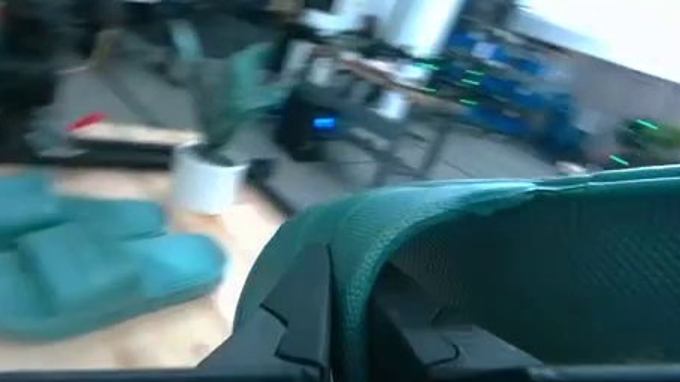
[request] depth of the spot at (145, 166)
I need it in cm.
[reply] ~73.1 centimeters
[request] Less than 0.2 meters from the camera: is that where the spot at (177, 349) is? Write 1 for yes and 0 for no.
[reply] 0
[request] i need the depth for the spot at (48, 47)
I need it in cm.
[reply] ~55.2 centimeters
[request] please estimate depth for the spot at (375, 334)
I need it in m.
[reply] ~0.083 meters
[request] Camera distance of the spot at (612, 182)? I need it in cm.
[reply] ~11.8 centimeters
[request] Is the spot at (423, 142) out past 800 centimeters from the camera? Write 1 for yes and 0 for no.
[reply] 0
